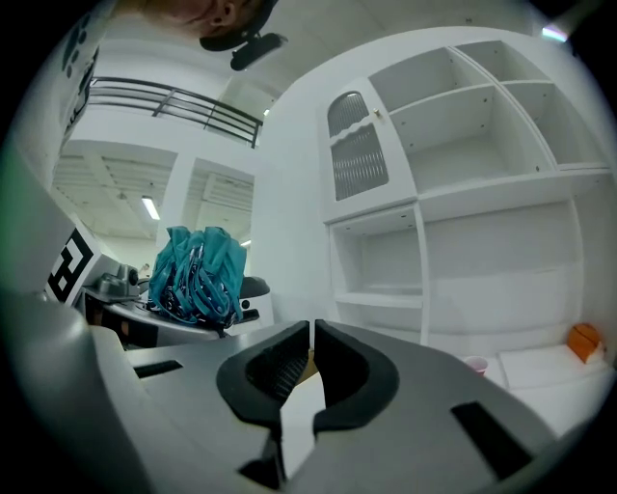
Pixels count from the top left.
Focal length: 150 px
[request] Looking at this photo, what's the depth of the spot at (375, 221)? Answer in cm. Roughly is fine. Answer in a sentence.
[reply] The spot at (375, 221) appears at a camera distance of 44 centimetres.
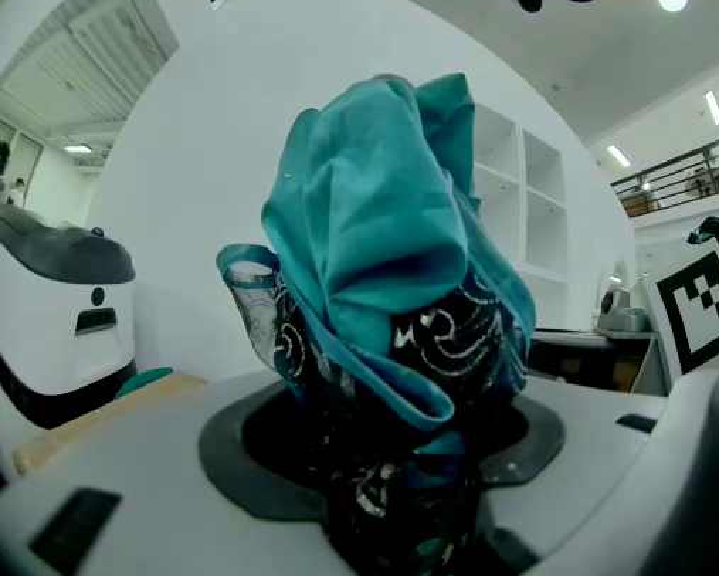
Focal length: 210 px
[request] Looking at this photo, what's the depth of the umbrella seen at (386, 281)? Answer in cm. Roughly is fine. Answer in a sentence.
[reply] The umbrella seen at (386, 281) appears at a camera distance of 7 centimetres.
